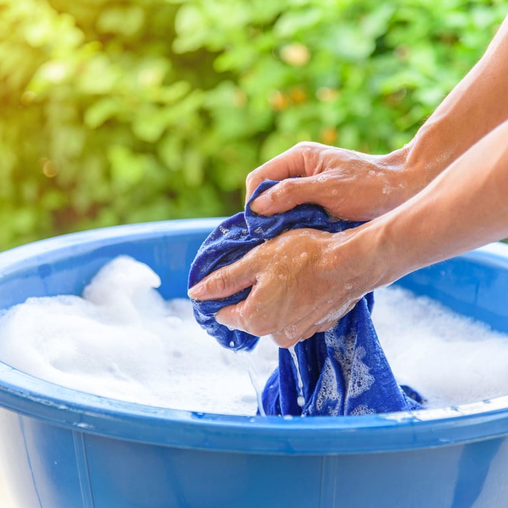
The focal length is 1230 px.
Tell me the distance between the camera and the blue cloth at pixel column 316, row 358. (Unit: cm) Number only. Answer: 99.9
